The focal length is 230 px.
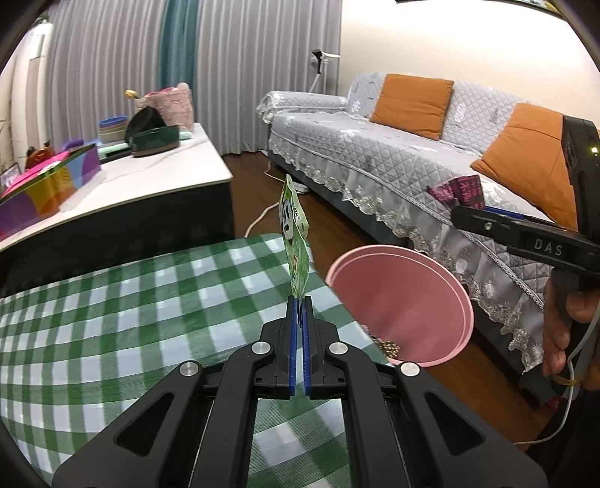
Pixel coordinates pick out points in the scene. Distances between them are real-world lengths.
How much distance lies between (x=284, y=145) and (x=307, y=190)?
36.6cm

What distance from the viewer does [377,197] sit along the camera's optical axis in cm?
74.9

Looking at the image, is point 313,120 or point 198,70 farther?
point 198,70

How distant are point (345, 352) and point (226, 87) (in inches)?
86.75

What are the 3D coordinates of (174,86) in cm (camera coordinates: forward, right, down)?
(133.3, -101.8, -128.3)

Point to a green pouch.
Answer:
(294, 240)

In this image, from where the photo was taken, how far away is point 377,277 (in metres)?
0.437

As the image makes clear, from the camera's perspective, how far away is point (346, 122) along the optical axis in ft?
3.571

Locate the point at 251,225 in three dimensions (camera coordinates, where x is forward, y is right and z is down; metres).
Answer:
(0.981, -0.212, -0.084)

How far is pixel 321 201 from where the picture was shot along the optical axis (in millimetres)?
1213

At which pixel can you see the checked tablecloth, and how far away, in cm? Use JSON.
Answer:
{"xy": [150, 300], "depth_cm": 23.6}

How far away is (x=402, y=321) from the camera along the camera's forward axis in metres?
0.457

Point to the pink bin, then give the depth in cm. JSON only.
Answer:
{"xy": [456, 285], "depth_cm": 33.6}

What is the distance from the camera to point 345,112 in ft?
5.456

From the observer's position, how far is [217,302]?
248 millimetres

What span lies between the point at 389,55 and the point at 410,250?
175.5 centimetres

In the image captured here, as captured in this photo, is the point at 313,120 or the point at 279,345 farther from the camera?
the point at 313,120

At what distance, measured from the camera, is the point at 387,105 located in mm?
1166

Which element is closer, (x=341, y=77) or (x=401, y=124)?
(x=401, y=124)

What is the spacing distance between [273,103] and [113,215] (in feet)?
4.984
